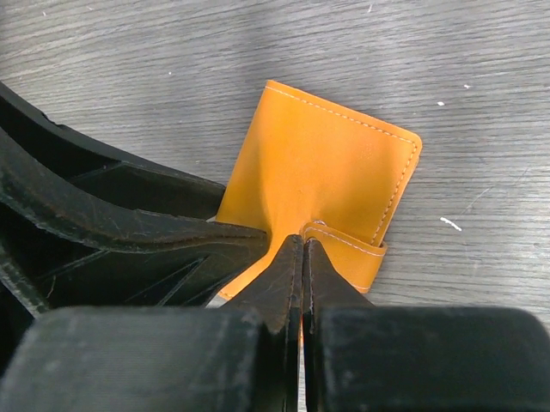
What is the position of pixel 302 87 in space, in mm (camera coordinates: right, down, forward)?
(13, -55, 172)

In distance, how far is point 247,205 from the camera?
0.17 meters

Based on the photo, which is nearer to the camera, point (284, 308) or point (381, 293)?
point (284, 308)

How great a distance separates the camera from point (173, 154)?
0.20 meters

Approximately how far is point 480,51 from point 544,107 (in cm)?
3.3

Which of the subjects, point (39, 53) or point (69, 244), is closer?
point (69, 244)

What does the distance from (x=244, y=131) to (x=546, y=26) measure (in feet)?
0.44

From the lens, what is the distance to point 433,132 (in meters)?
0.15

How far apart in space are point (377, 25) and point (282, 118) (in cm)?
5.7

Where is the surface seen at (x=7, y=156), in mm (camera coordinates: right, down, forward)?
(-48, -9, 72)

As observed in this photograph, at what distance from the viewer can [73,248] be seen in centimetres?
9.8

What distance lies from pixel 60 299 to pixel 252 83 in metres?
0.12

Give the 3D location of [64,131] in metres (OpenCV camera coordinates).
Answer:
(-0.067, -0.024, 0.126)

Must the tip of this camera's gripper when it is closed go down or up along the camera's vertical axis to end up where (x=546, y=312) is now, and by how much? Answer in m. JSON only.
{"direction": "down", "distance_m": 0.026}

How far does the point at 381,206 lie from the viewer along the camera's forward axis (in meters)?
0.15

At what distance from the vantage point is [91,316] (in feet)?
0.12

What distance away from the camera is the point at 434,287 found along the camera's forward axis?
0.16 m

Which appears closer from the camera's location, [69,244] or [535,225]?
[69,244]

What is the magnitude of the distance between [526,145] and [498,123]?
1.4cm

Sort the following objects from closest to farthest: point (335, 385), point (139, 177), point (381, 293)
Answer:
1. point (335, 385)
2. point (139, 177)
3. point (381, 293)

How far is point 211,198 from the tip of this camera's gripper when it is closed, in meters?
0.05

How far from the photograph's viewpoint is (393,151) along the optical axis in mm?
145

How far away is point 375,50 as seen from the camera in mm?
157

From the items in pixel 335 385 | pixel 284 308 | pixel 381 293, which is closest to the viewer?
pixel 335 385

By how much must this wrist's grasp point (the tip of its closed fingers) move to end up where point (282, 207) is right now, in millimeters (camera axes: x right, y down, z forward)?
(-8, -17, 16)

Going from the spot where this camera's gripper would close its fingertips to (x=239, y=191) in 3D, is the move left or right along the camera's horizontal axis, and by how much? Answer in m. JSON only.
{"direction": "left", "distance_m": 0.028}
